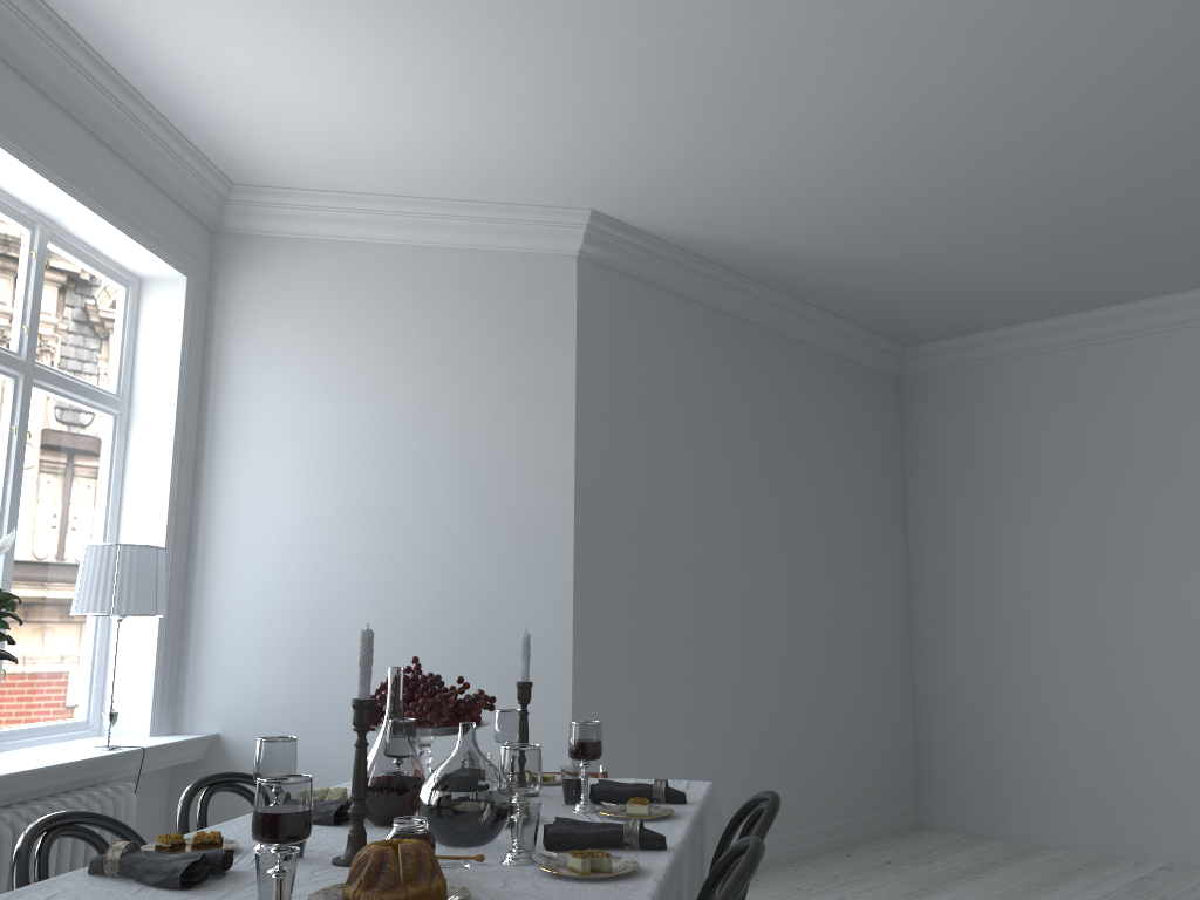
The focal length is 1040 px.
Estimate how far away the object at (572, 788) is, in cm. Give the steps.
Opposite edges: (569, 765), (574, 806)
Real size ≈ 10.6 cm
Apparent size = √((574 − 569)² + (806 − 765)²) = 41 px
Depth = focal length × real size / apparent size = 1040 × 10.6 / 41 = 268.9 cm
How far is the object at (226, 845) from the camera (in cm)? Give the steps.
Opposite edges: (141, 845), (240, 845)
Real size ≈ 19.2 cm
Apparent size = 240 − 141 = 99 px
Depth = focal length × real size / apparent size = 1040 × 19.2 / 99 = 201.7 cm
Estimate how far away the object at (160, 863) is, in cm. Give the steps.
Opposite edges: (89, 863), (227, 870)
Real size ≈ 23.9 cm
Apparent size = √((227 − 89)² + (870 − 863)²) = 138 px
Depth = focal length × real size / apparent size = 1040 × 23.9 / 138 = 180.1 cm
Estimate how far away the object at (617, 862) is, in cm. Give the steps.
Opposite edges: (539, 865), (638, 868)
Real size ≈ 18.0 cm
Apparent size = √((638 − 539)² + (868 − 865)²) = 99 px
Depth = focal length × real size / apparent size = 1040 × 18.0 / 99 = 189.1 cm
